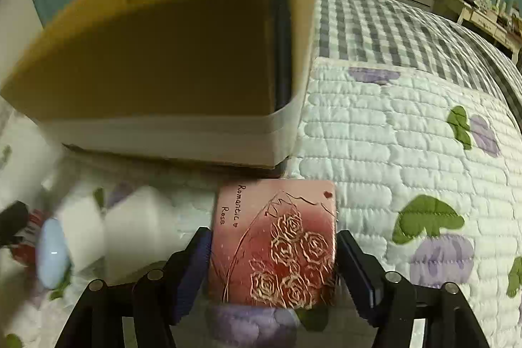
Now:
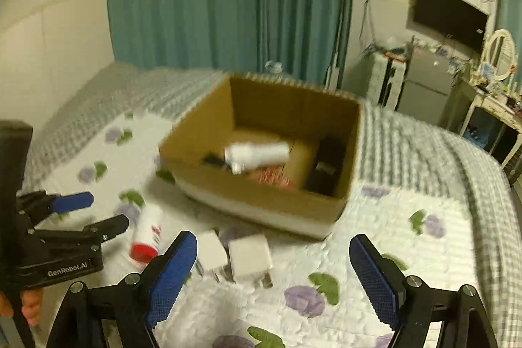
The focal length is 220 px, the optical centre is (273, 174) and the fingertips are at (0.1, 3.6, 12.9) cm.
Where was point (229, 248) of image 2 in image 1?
[106, 222]
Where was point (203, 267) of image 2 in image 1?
[73, 264]
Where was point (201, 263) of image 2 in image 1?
[71, 256]
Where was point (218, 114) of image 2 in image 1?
[99, 6]
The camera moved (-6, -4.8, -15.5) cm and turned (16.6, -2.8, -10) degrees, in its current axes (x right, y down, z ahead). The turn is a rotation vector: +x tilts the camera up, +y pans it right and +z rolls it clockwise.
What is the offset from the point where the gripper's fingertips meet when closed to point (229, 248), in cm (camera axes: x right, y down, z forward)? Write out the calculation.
In image 1: (106, 222)
Lens distortion: too large to triangulate
Estimated depth ≈ 25.9 cm
Right of the camera ≈ -5.5 cm
Down from the camera ≈ 9.3 cm
From the fingertips = (right, down, depth) − fingertips = (-5.5, 9.3, 25.9) − (0.1, 3.6, 12.9) = (-5.6, 5.7, 13.0) cm
Between the fingers? no
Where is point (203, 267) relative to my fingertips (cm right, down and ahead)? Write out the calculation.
In image 1: (73, 264)
Lens distortion: too large to triangulate
Estimated depth ≈ 23.5 cm
Right of the camera ≈ -8.4 cm
Down from the camera ≈ 11.1 cm
From the fingertips = (right, down, depth) − fingertips = (-8.4, 11.1, 23.5) − (0.1, 3.6, 12.9) = (-8.5, 7.5, 10.6) cm
Between the fingers? no
